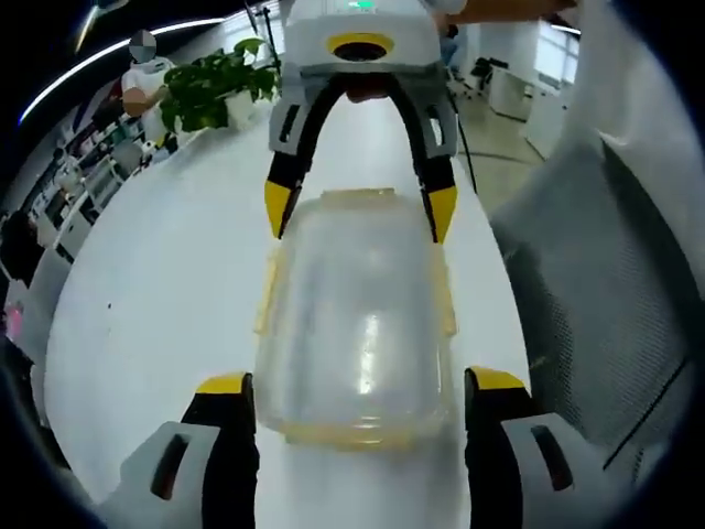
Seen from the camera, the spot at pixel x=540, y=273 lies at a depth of 19.4 cm.
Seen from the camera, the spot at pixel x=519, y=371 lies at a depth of 15.6 cm.
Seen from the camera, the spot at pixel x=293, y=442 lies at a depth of 14.1 cm.
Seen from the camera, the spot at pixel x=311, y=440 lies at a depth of 12.8 cm.
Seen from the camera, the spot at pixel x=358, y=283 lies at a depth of 19.0 cm.
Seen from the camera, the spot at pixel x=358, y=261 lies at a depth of 19.9 cm.
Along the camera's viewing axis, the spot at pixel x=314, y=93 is 11.3 cm out.
